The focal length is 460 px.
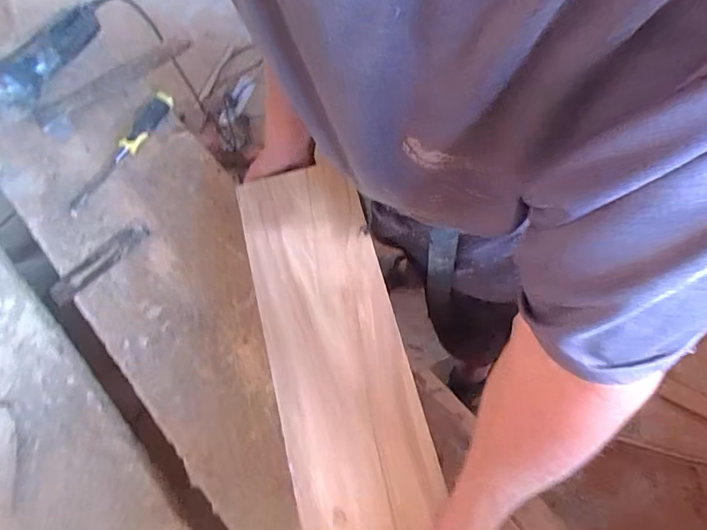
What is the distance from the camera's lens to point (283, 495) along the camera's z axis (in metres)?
0.607

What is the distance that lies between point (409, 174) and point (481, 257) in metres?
0.241

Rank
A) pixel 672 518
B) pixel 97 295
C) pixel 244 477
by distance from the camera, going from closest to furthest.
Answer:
pixel 244 477 < pixel 97 295 < pixel 672 518

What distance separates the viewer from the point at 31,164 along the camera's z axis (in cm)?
80.4

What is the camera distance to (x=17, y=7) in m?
1.785

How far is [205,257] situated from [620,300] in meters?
0.644

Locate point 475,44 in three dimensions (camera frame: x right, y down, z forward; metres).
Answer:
(0.050, -0.090, 0.189)

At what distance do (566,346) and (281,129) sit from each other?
0.498 meters

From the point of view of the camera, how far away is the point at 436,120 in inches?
9.79

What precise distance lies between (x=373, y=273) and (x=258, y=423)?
0.281 meters

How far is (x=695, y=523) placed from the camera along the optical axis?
1146 millimetres

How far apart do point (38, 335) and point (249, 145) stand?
39.53 inches

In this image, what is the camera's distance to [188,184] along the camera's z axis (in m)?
0.788

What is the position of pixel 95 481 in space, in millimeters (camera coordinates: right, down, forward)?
(-347, 292, 631)

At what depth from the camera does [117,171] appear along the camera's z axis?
2.630 feet

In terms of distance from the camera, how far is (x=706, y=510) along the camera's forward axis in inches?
45.45

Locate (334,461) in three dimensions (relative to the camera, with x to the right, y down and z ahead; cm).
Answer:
(-1.9, 20.5, 48.4)

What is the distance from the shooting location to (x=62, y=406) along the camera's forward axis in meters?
0.671

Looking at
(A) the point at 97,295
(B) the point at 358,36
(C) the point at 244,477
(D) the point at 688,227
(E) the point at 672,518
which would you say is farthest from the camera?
(E) the point at 672,518

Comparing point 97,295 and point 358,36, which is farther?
point 97,295

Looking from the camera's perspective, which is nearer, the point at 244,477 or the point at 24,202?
the point at 244,477

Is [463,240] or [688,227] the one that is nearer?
[688,227]

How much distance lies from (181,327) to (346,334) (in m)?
0.302
